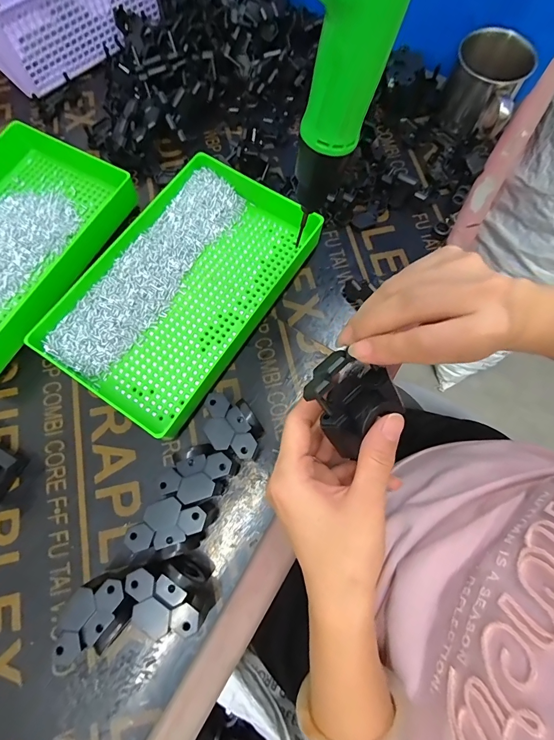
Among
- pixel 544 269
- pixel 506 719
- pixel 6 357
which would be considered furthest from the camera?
pixel 544 269

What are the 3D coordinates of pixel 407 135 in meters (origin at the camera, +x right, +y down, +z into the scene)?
(0.150, -0.268, 0.409)

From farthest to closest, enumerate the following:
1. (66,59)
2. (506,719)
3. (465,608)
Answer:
(66,59)
(465,608)
(506,719)

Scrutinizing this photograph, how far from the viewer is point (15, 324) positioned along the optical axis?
0.33 m

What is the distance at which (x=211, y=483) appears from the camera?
0.854ft

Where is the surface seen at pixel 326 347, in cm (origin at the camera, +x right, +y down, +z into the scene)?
(4.6, -2.1, 33.5)

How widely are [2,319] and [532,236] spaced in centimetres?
83.5

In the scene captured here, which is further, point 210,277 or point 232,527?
point 210,277

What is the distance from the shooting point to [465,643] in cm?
22.3

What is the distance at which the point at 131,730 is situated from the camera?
0.25 m

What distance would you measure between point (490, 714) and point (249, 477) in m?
0.20

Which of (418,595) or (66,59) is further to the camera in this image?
(66,59)

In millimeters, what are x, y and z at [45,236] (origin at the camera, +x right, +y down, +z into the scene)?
(-226, -130, 347)

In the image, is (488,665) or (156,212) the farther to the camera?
(156,212)

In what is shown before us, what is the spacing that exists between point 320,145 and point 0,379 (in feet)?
1.10

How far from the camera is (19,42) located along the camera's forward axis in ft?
1.24

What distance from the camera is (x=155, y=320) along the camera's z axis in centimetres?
32.7

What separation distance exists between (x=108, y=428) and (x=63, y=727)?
0.21 metres

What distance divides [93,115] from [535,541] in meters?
0.58

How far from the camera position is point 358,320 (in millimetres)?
223

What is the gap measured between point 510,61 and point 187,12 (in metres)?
0.35

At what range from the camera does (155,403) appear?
0.31m

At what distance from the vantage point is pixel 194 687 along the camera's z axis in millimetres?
248
